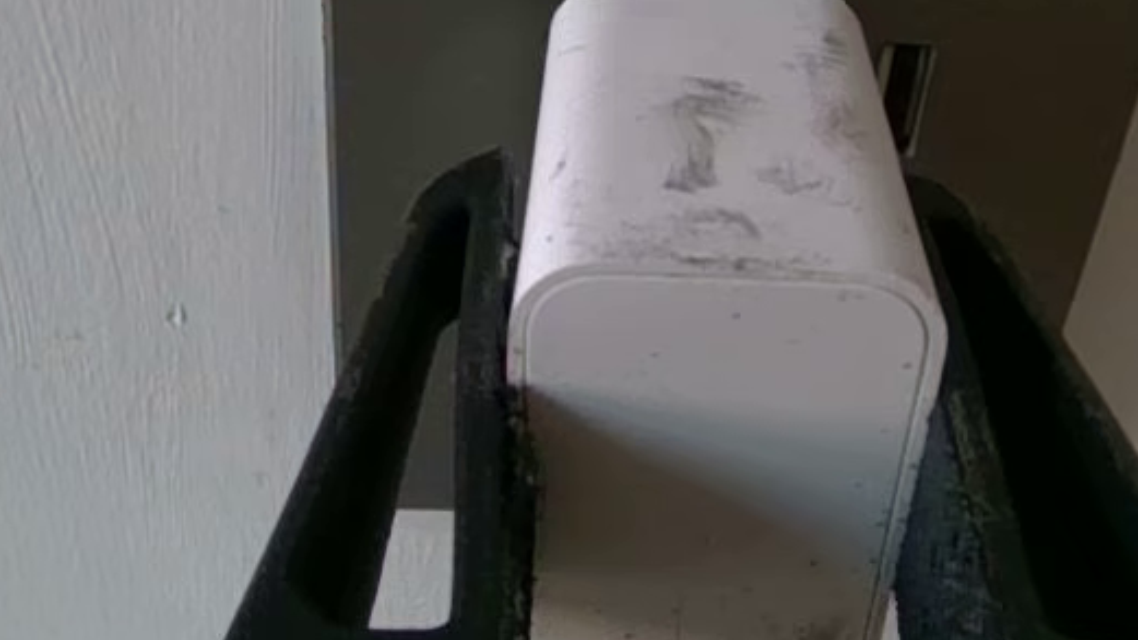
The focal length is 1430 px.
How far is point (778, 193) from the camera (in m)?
0.105
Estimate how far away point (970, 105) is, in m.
0.154
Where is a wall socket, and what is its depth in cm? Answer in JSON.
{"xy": [1049, 7], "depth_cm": 14.8}
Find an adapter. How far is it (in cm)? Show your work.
Position in the image: (717, 383)
Edges: (510, 371), (932, 409)
Span in pixels = √((932 - 510)² + (409 - 371)²) = 424 px
Actual span ≈ 3.0 cm
Depth = focal length × actual span / span in pixels = 1430 × 3.0 / 424 = 10.1 cm
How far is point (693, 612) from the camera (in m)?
0.111
